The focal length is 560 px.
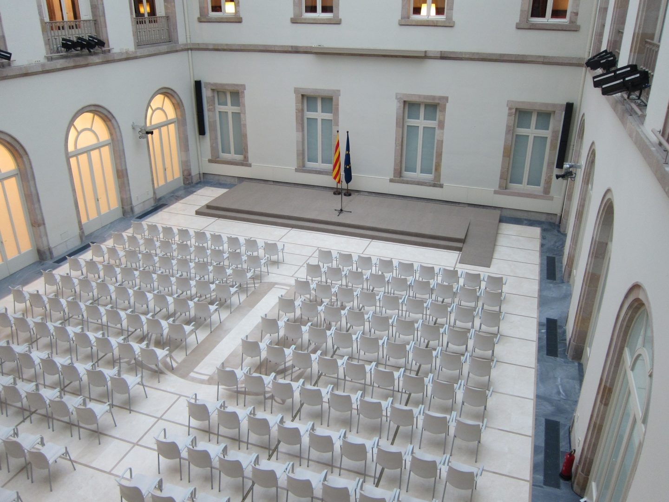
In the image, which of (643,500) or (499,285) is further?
(499,285)

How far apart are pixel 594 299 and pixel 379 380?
3.95m

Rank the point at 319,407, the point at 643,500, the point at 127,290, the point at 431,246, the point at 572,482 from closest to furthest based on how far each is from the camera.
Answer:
1. the point at 643,500
2. the point at 572,482
3. the point at 319,407
4. the point at 127,290
5. the point at 431,246

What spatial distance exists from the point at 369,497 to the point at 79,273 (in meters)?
9.52

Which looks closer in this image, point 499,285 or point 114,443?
point 114,443

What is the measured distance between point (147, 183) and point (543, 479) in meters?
13.9

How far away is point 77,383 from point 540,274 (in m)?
9.99

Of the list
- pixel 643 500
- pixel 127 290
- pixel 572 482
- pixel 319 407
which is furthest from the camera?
pixel 127 290

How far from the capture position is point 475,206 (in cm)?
1681

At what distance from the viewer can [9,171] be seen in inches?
501

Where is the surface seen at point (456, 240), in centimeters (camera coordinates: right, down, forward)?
(315, -28, 1445)

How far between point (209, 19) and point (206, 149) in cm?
415

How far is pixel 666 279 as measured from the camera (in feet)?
15.6

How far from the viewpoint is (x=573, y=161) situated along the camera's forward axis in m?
14.6

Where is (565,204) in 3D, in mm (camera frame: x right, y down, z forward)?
(6368, -1274, 15484)

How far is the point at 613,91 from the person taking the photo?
24.2ft

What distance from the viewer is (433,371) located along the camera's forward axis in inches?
377

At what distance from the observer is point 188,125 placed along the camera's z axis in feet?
61.6

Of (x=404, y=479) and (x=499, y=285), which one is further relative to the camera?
(x=499, y=285)

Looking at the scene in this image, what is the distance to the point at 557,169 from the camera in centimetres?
1561

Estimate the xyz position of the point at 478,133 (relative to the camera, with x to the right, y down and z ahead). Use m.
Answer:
(4.14, -3.37, 16.14)

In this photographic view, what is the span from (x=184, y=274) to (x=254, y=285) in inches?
65.9

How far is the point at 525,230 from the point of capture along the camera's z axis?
15648 millimetres
